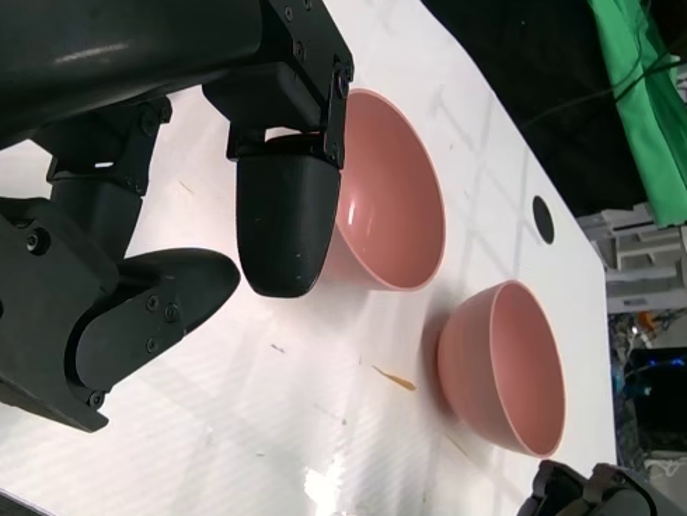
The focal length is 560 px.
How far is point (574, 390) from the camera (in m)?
0.586
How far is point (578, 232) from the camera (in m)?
0.740
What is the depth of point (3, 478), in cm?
19.3
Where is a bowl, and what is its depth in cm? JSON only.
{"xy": [515, 370], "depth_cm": 44.8}
